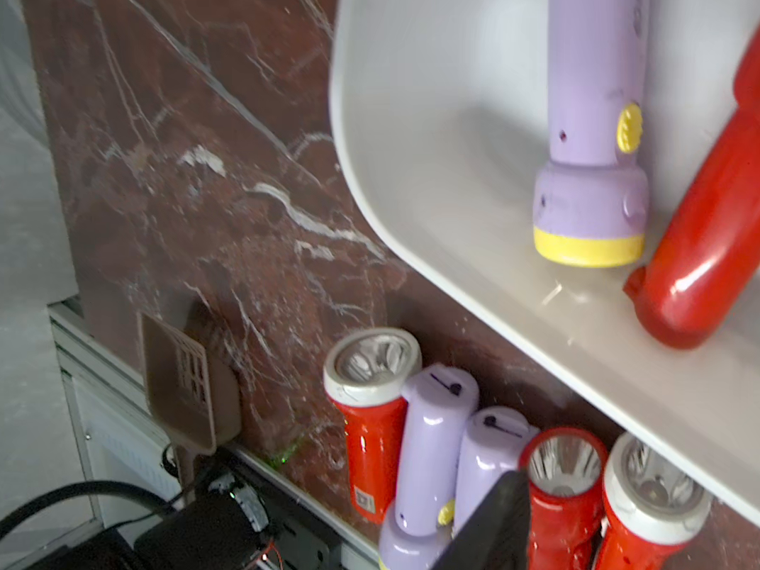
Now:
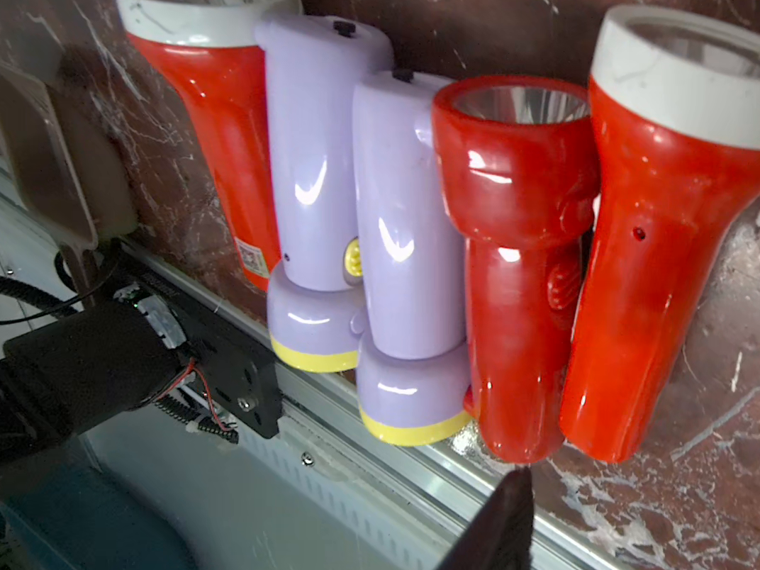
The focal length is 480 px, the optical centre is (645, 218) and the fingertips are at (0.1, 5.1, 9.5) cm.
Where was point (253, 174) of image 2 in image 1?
[384, 460]
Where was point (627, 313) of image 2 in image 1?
out of view
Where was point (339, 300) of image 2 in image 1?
[430, 541]
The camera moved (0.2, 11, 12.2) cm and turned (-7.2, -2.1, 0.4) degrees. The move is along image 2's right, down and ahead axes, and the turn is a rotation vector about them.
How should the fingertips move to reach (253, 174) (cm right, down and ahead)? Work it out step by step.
In image 1: (384, 460)
Lens distortion: small, but non-square pixels can throw off triangulation
Depth by eye ~ 17.9 cm
Right of the camera = (x - centre x) * depth / focal length = (253 - 645) * 17.9 / 480 = -14.6 cm
Down from the camera = (y - centre y) * depth / focal length = (174 - 218) * 17.9 / 480 = -1.6 cm
Offset = (right, down, depth) - fingertips = (-14.6, -1.6, 17.9) - (0.1, 5.1, 9.5) = (-14.7, -6.7, 8.4) cm
Would the fingertips close on that exact spot? no
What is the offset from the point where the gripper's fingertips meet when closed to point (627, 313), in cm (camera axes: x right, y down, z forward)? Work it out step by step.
In image 1: out of view, so can't triangulate
Depth by eye ~ 11.9 cm
Right of the camera ~ -0.4 cm
Down from the camera ~ 2.2 cm
Offset = (right, down, depth) - fingertips = (-0.4, 2.2, 11.9) - (0.1, 5.1, 9.5) = (-0.5, -2.9, 2.4) cm
Would the fingertips close on that exact spot? no
